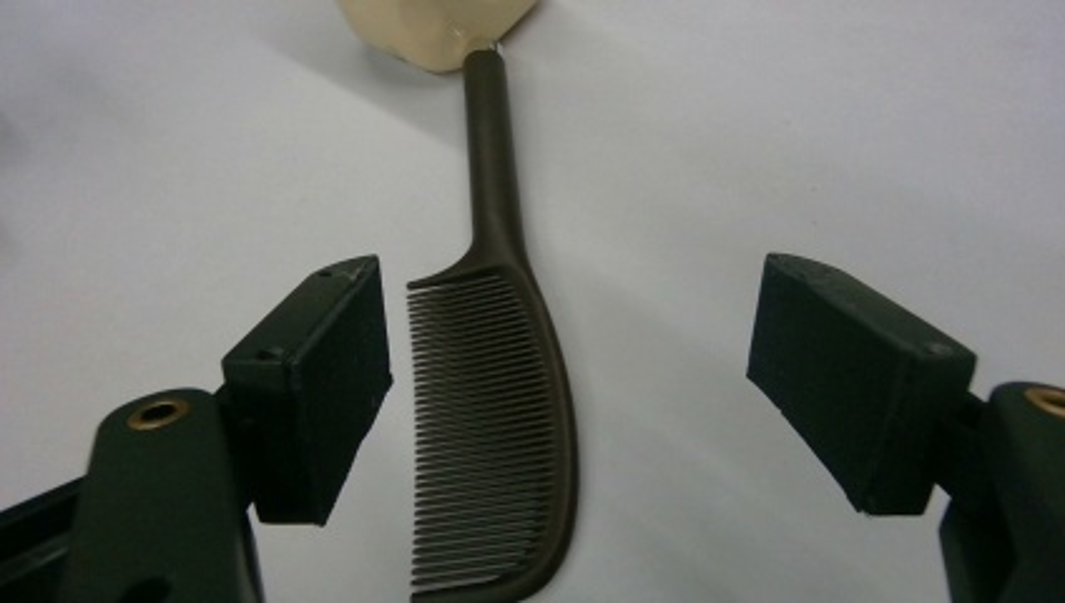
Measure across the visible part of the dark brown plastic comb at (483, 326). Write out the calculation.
Actual size ≈ 5.0 cm
Endpoints: (413, 327), (551, 326)
Size in the image = sqrt((551 - 413)^2 + (327 - 326)^2) = 138 px
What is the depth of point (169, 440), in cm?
6.5
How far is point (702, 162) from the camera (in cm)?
21.0
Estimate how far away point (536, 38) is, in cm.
26.2
